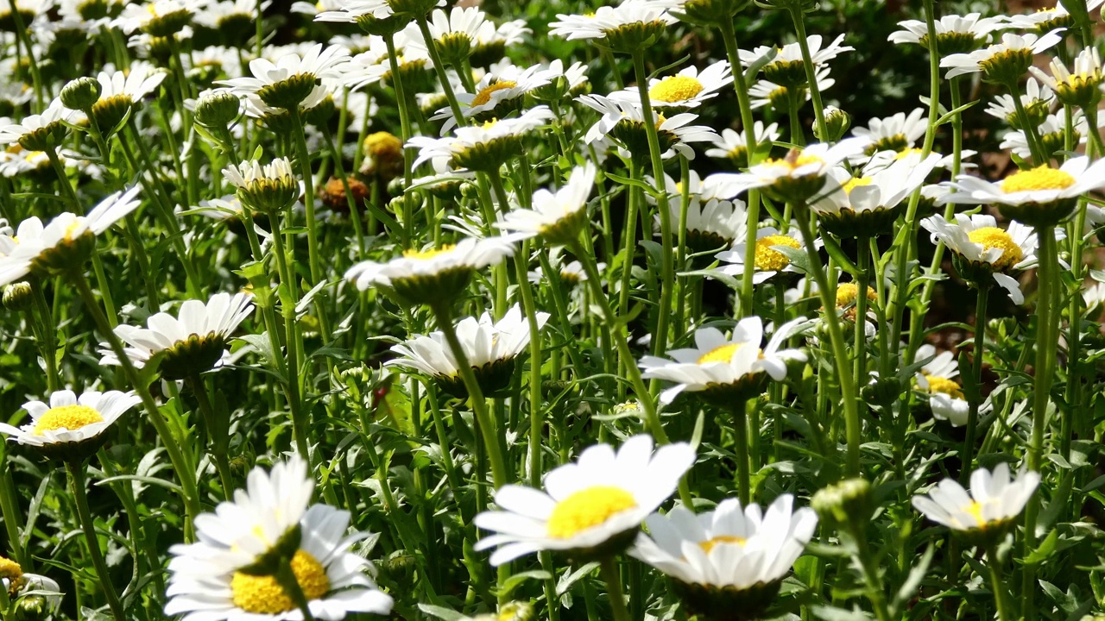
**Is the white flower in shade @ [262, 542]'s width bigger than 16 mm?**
Yep

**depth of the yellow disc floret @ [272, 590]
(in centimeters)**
About 31.4 cm

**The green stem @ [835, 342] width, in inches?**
About 0.1 in

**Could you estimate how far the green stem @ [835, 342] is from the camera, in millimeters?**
About 324 mm

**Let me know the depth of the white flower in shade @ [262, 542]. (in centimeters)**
About 29.1 cm

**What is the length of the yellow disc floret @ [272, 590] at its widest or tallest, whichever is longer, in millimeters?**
About 18 mm

